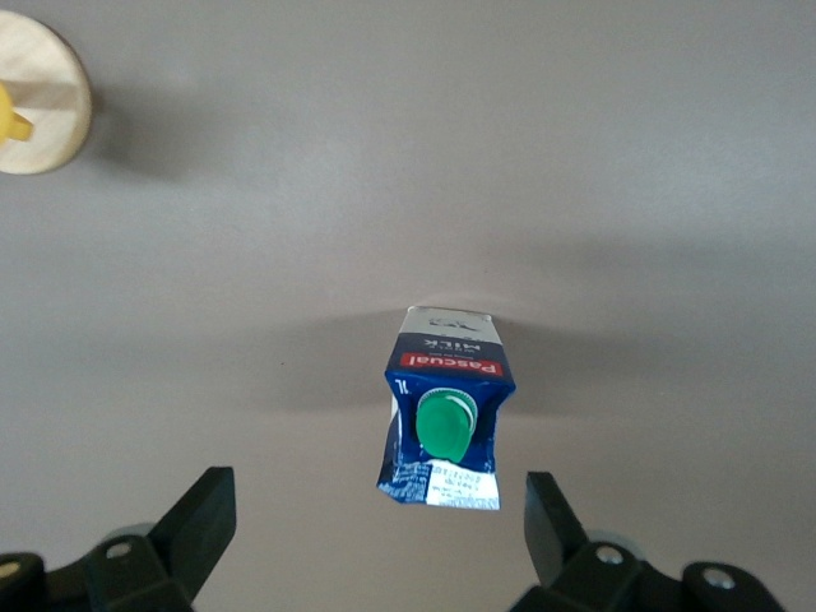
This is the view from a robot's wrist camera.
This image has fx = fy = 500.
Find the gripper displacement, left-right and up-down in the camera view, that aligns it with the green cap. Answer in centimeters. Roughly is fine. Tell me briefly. 3 centimeters to the right and 0 centimeters up, then it's aligned.
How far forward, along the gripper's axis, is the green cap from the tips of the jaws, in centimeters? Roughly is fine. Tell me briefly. Roughly 9 centimeters.
